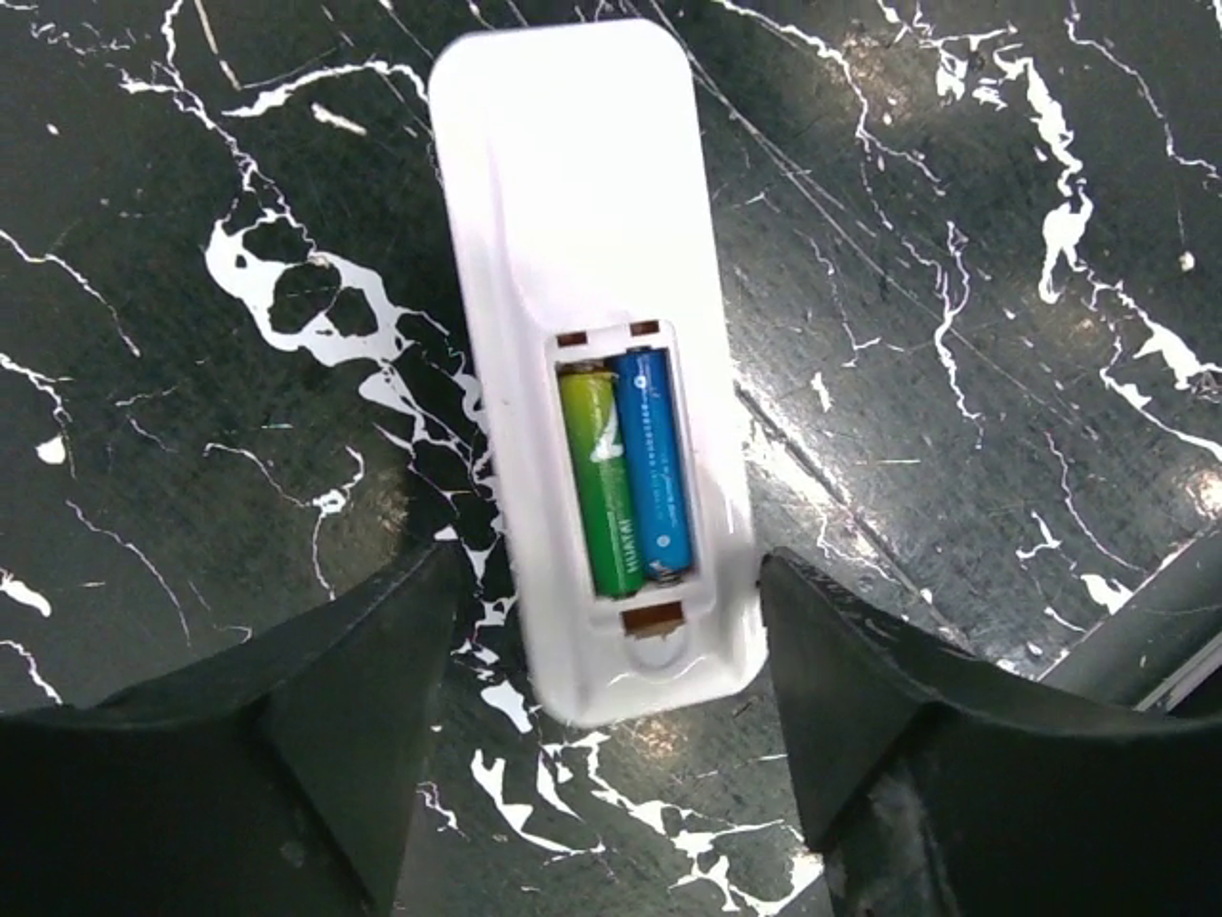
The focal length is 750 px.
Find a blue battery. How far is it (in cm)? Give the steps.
Position in the image: (642, 373)
Endpoints: (637, 350), (668, 581)
Size in pixels = √((668 - 637)² + (581 - 350)²) = 233 px
Actual size ≈ 4.4 cm
Depth = focal length × actual size / size in pixels = 750 × 4.4 / 233 = 14.2 cm
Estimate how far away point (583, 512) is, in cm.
13.8
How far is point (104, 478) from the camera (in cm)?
15.6
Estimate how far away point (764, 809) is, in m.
0.180
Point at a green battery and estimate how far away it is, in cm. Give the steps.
Position in the image: (587, 386)
Endpoints: (584, 366), (618, 597)
Size in pixels = √((618 - 584)² + (597 - 366)²) = 233 px
Actual size ≈ 4.3 cm
Depth = focal length × actual size / size in pixels = 750 × 4.3 / 233 = 13.8 cm
